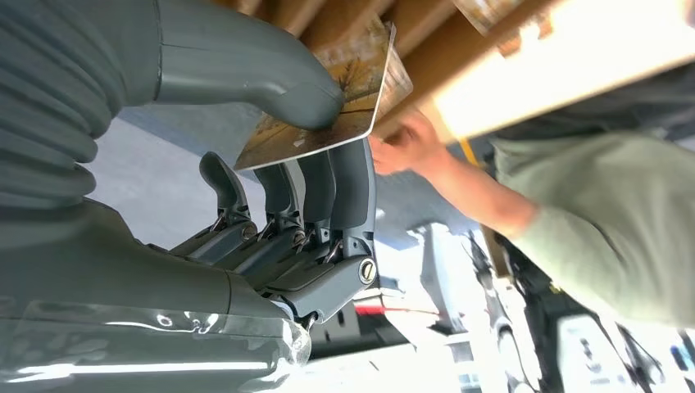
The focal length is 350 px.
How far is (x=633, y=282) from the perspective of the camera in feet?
1.600

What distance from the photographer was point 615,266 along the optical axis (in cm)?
49.2

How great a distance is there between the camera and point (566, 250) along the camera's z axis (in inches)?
19.45

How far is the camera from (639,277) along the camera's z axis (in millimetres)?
486

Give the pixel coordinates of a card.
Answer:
[357, 117]
